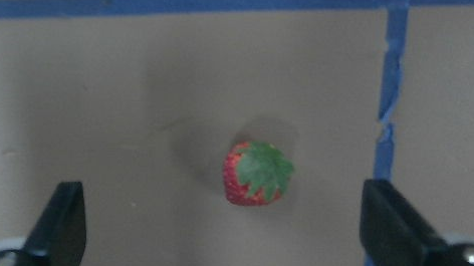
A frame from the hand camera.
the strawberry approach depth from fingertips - 2.1 inches
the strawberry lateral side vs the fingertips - right
